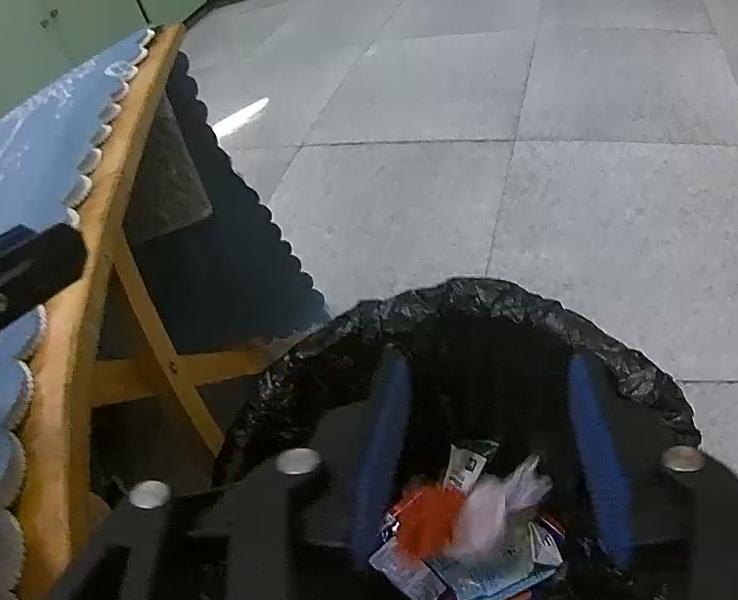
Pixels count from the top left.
- Give the 3D distance separating the spot at pixel 565,264 and the spot at pixel 419,40.
A: 1496 mm B: 895 mm
- B
- For the log: distance between the spot at pixel 207,155 and the spot at pixel 308,197?
A: 261 mm B: 422 mm
- B
- Out of the spot at pixel 419,40 and the spot at pixel 634,359, which one is the farther away?
A: the spot at pixel 419,40 B: the spot at pixel 634,359
- A
